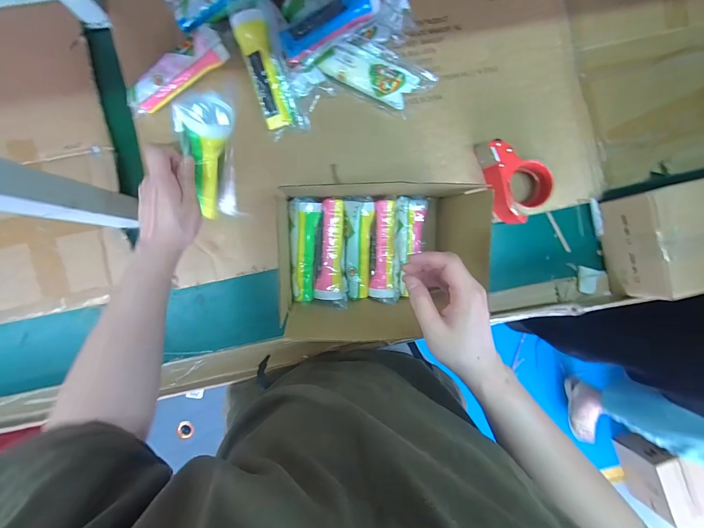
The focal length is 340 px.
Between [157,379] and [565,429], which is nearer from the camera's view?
[157,379]

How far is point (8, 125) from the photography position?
1.907 ft

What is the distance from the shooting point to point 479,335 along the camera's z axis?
1.037 ft

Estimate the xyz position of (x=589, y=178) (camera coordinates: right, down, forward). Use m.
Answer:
(0.428, -0.154, 0.605)

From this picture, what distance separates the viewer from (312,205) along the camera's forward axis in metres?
0.52

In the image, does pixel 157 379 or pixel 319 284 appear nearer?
pixel 157 379

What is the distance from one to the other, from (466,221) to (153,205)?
1.309 ft

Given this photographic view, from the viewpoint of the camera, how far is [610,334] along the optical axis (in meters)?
0.86

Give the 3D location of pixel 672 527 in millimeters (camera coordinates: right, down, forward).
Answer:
(1172, 965, 1227)

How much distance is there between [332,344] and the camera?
2.024ft

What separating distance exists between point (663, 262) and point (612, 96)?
1.030ft

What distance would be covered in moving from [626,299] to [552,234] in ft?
0.55

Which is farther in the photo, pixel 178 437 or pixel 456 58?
pixel 178 437

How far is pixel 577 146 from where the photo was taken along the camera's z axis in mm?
613

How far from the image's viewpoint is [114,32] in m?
0.56

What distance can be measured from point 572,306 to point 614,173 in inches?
10.30

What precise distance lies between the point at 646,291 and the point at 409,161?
454 mm

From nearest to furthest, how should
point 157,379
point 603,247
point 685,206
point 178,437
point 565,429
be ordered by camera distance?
point 157,379, point 685,206, point 603,247, point 178,437, point 565,429

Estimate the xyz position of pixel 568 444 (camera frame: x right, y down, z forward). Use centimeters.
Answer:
(20.8, 17.3, 32.1)

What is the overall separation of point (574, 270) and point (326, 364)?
50.7 cm

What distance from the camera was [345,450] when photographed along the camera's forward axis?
23.4 centimetres

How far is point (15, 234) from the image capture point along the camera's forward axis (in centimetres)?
55.6

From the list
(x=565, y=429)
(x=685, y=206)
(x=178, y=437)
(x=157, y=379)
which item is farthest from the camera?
(x=565, y=429)
